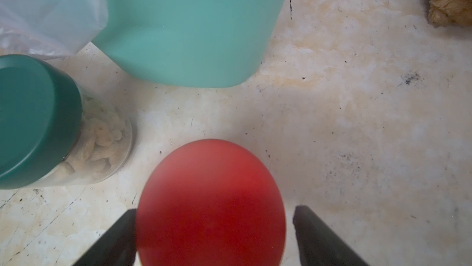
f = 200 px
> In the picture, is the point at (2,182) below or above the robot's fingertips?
above
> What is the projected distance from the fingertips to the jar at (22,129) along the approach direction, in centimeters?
4.1
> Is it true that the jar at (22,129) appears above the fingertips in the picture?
yes
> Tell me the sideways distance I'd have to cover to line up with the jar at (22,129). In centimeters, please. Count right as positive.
-12.0
